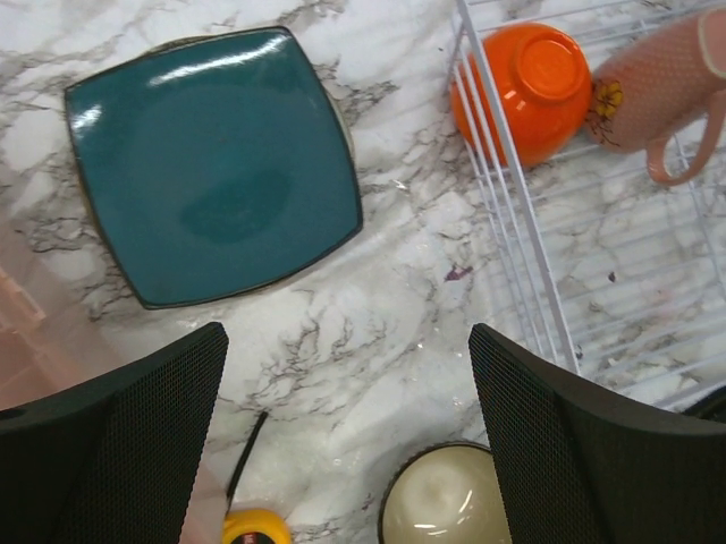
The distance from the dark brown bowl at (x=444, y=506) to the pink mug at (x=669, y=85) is 36 cm.
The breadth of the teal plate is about 19 cm.
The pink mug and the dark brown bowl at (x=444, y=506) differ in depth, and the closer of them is the pink mug.
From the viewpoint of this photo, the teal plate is 32 cm away.
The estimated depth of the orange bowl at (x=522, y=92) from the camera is 31 cm.
